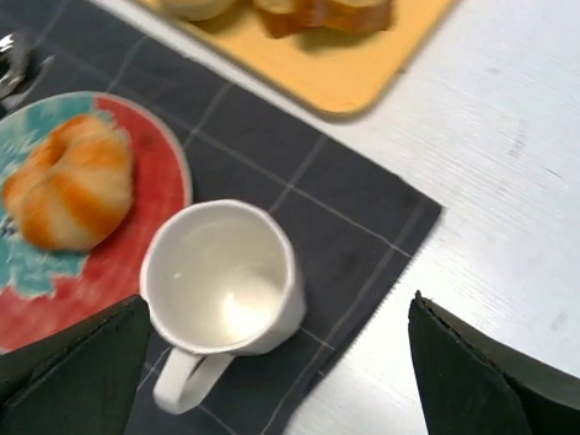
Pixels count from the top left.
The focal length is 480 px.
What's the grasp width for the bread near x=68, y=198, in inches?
roughly 4.2 inches
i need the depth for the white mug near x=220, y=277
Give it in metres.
It's roughly 0.329 metres from the lens.
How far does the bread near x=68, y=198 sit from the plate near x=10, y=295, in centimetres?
About 10.3 centimetres apart.
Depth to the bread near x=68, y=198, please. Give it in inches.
Estimated at 13.4 inches.
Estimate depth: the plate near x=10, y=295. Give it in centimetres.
37.7 centimetres, roughly.
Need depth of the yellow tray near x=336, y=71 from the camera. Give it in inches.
15.8 inches.
